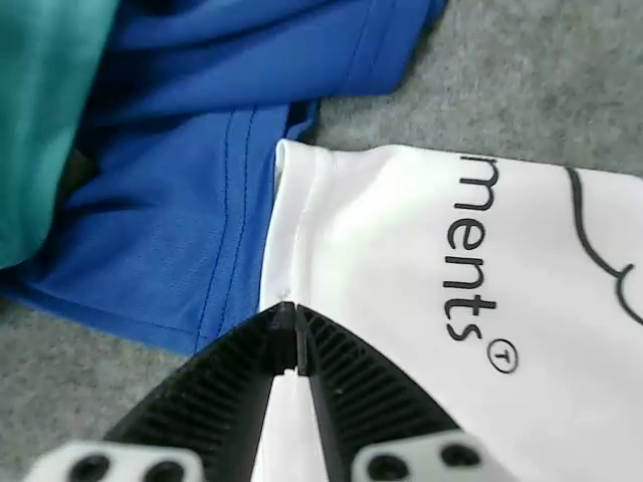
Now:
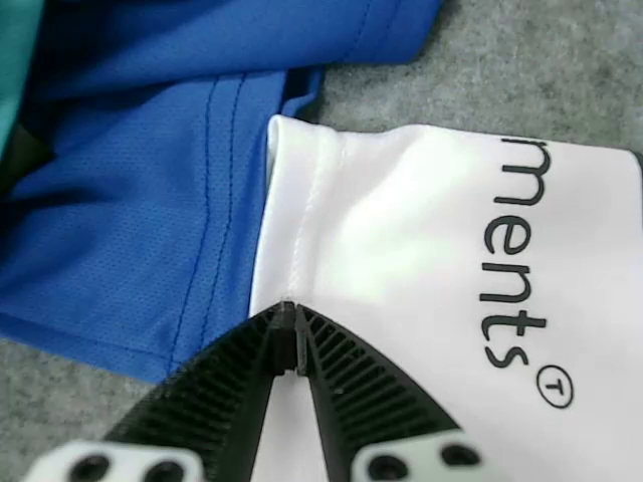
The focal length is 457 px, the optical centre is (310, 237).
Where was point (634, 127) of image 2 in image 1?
[573, 145]
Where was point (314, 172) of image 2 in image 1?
[312, 184]
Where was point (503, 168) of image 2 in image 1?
[461, 180]
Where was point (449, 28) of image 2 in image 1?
[423, 64]
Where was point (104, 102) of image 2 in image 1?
[142, 127]
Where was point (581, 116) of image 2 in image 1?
[530, 137]
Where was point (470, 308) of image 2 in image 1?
[435, 293]
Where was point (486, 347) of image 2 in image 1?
[448, 324]
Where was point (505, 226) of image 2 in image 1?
[464, 227]
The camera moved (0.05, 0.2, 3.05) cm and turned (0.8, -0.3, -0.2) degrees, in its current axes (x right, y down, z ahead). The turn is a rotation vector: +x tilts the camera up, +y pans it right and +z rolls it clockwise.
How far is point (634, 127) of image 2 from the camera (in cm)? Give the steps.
Match in image 1: (573, 145)
Lens distortion: small
Without the rotation = (573, 145) rotated by (-0.8, 0.3, 0.2) degrees = (576, 152)
Disparity in x = 576 − 634 = -58 px
Pixels from centre = 576 − 310 = 266 px
Depth = (focal length × move right − pixels from centre × move ahead) / disparity = (457 × 0.05 − 266 × 3.05) / (-58) = (22.85 − 811.3) / (-58) = -788.45 / (-58) = 13.6 cm
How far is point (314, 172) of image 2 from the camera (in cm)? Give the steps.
Match in image 1: (312, 184)
Lens distortion: small
Without the rotation = (312, 184) rotated by (-0.8, 0.3, 0.2) degrees = (315, 190)
Disparity in y = 190 − 172 = 18 px
Pixels from centre = 190 − 237 = -47 px
Depth = (focal length × move down − pixels from centre × move ahead) / disparity = (457 × 0.2 − (-47) × 3.05) / 18 = (91.4 − (-143.35)) / 18 = 234.75 / 18 = 13.0 cm
